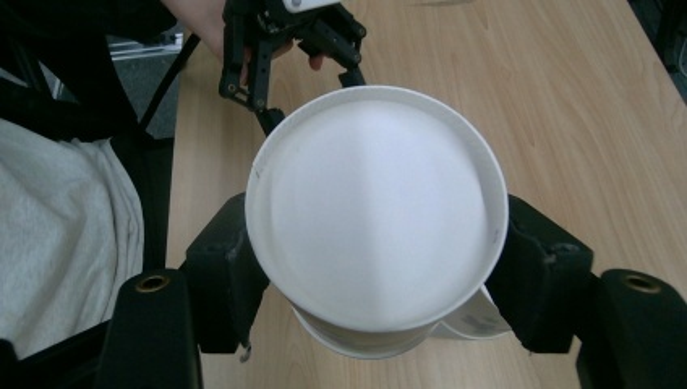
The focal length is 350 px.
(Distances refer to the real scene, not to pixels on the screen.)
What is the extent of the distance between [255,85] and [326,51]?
0.068 metres

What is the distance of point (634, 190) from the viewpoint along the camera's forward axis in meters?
0.375

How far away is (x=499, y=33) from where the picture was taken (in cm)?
45.8

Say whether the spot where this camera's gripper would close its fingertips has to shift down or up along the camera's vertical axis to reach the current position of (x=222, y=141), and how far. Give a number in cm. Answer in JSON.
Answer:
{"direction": "up", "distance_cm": 6.8}

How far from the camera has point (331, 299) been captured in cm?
7.1

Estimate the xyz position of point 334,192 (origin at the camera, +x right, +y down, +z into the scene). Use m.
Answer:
(-0.002, 0.000, 0.080)

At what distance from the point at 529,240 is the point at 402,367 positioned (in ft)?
0.945

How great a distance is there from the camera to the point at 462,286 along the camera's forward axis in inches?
2.79

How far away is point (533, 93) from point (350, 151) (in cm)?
42.5

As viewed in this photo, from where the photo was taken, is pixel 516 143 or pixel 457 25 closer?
pixel 516 143

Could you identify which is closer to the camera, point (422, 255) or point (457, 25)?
point (422, 255)

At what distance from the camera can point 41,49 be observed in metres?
0.411

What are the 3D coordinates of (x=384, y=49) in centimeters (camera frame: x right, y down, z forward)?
(5.4, -18.6, 45.3)

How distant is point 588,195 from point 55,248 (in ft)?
1.714

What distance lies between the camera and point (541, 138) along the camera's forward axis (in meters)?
0.401

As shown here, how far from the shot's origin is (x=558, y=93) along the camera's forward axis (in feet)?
1.385

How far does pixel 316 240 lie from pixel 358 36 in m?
0.257

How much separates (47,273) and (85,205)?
79mm

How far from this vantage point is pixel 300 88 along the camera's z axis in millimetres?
435

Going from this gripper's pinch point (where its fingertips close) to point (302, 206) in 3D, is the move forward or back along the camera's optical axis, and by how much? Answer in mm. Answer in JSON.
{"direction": "back", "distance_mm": 34}

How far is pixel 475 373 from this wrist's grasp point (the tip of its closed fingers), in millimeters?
279

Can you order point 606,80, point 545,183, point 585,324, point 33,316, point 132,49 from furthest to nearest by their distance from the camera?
point 132,49
point 606,80
point 545,183
point 33,316
point 585,324

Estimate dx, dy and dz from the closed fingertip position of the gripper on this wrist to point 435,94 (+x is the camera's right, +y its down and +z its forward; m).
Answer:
(0.103, -0.127, 0.313)

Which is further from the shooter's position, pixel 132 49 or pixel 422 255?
pixel 132 49

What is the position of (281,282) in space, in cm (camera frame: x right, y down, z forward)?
(-1.2, 1.8, 7.0)

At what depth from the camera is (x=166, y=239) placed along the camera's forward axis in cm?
39.2

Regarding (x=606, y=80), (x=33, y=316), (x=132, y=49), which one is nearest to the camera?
(x=33, y=316)
